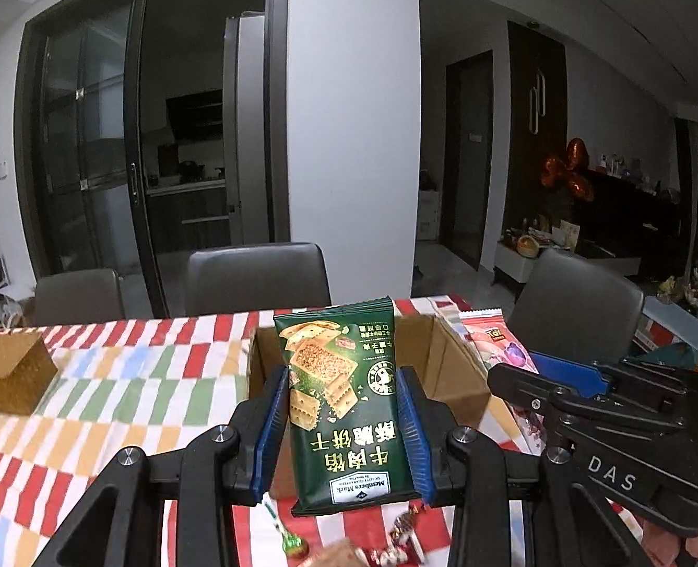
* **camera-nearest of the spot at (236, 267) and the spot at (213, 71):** the spot at (236, 267)
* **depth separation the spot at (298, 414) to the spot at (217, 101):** 2.73 m
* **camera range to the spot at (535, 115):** 1.99 m
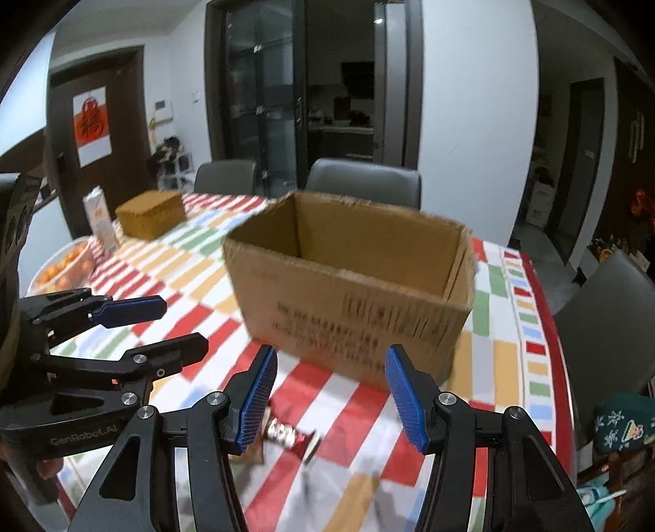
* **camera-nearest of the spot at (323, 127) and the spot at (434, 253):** the spot at (434, 253)
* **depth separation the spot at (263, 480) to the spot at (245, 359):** 0.12 m
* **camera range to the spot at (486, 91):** 0.77 m
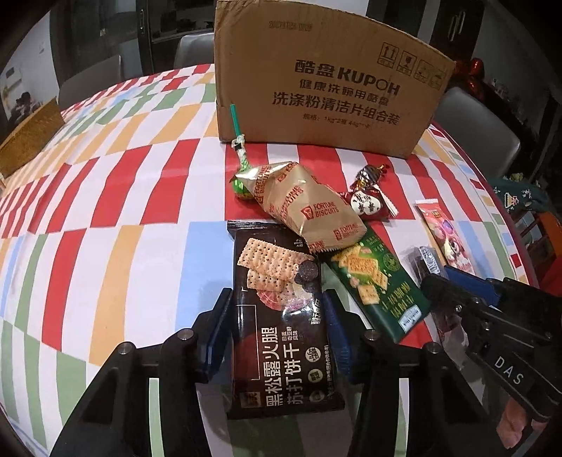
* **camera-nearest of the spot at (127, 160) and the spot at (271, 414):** the spot at (271, 414)
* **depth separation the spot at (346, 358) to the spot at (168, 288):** 0.05 m
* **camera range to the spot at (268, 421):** 0.09 m
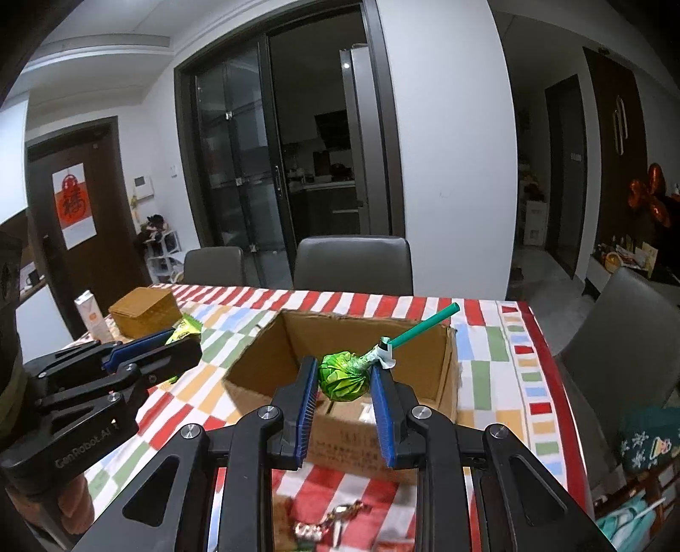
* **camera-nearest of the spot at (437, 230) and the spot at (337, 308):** the spot at (337, 308)
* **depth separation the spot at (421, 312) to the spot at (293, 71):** 2.09 m
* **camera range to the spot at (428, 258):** 1.37 m
